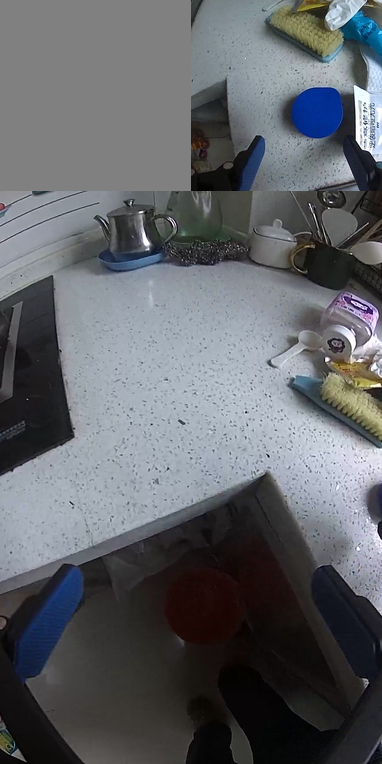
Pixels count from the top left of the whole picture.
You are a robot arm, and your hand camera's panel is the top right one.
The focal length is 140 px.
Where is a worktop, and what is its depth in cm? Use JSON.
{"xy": [262, 64], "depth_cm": 16.8}
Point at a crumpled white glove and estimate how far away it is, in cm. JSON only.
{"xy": [351, 0], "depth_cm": 11.4}
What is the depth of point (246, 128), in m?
0.154
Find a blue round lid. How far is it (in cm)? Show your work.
Location: (317, 112)
Opposite edges: (291, 112), (342, 112)
Apparent span = 342 - 291 = 51 px
True span ~ 4.3 cm
Distance = focal length * true span / apparent span = 140 * 4.3 / 51 = 11.8 cm
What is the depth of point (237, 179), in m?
0.063
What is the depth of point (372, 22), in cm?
11.9
